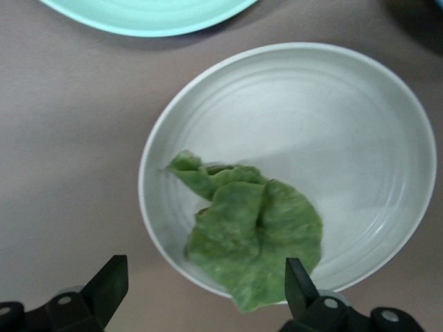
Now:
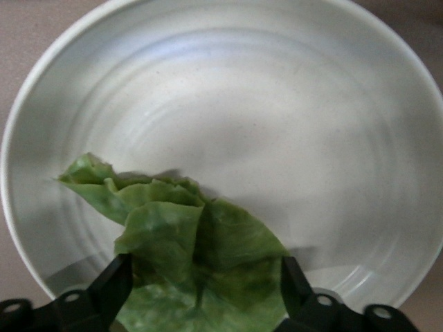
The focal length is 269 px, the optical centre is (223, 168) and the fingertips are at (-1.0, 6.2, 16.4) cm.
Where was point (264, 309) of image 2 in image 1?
[304, 257]
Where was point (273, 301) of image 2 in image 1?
[310, 252]
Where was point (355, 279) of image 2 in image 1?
[371, 230]
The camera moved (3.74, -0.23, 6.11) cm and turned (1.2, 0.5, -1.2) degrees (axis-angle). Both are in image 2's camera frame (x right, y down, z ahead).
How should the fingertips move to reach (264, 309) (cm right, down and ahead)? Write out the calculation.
Match in image 1: (304, 257)
Lens distortion: small
Corrected for the turn = (304, 257) rotated by (-1.2, -0.5, 1.2) degrees = (300, 265)
Parallax in y = 265 - 309 = -44 px
Pixels from centre = 265 - 168 = 97 px
Depth = (focal length * move down - pixels from centre * move ahead) / parallax = (269 * (-0.23) - 97 * 6.11) / (-44) = (-61.87 - 592.67) / (-44) = -654.54 / (-44) = 14.9 cm
Right of the camera = (x - centre x) * depth / focal length = (264 - 223) * 14.9 / 269 = 2.3 cm
Down from the camera = (y - centre y) * depth / focal length = (309 - 168) * 14.9 / 269 = 7.8 cm
From the fingertips = (right, down, depth) - fingertips = (2.3, 7.8, 14.9) - (-1.0, 6.2, 16.4) = (3.3, 1.6, -1.5) cm
Between the fingers? maybe
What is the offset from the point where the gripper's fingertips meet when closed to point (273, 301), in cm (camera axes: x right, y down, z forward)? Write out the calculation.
Match in image 1: (310, 252)
Lens distortion: small
Corrected for the turn = (310, 252) rotated by (-1.2, -0.5, 1.2) degrees = (306, 260)
Parallax in y = 260 - 301 = -41 px
Pixels from centre = 260 - 168 = 92 px
Depth = (focal length * move down - pixels from centre * move ahead) / parallax = (269 * (-0.23) - 92 * 6.11) / (-41) = (-61.87 - 562.12) / (-41) = -623.99 / (-41) = 15.2 cm
Right of the camera = (x - centre x) * depth / focal length = (273 - 223) * 15.2 / 269 = 2.8 cm
Down from the camera = (y - centre y) * depth / focal length = (301 - 168) * 15.2 / 269 = 7.5 cm
From the fingertips = (right, down, depth) - fingertips = (2.8, 7.5, 15.2) - (-1.0, 6.2, 16.4) = (3.8, 1.3, -1.2) cm
Between the fingers? maybe
